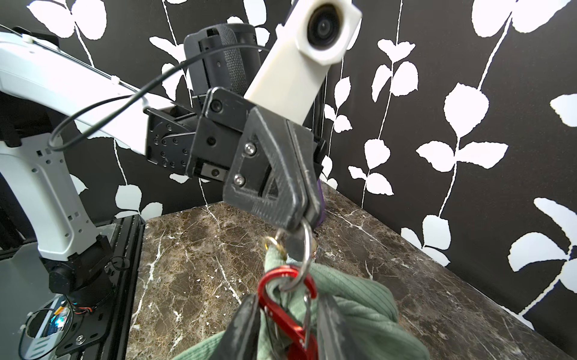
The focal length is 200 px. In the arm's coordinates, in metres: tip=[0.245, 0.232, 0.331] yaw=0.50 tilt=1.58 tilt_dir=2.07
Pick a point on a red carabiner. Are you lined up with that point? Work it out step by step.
Red carabiner: at (275, 313)
Where the gripper would land if lowered vertically: (287, 300)
Error right in the picture ≈ -0.005 m
Error up in the picture ≈ -0.012 m
Picture right, in the arm's axes = (cos(yaw), sin(yaw)) = (cos(0.50), sin(0.50)) = (0.878, 0.479)
Picture up, in the arm's axes = (-sin(yaw), cos(yaw)) = (-0.479, 0.878)
Move = error right × picture right + error up × picture up = -0.005 × (0.878, 0.479) + (-0.012) × (-0.479, 0.878) = (0.001, -0.013) m
New position = tip + move = (0.245, 0.232) + (0.001, -0.013) = (0.246, 0.219) m
Distance to move = √(0.001² + (-0.013)²) = 0.013 m
Lined up (within 0.02 m)? 0.013 < 0.02, so yes
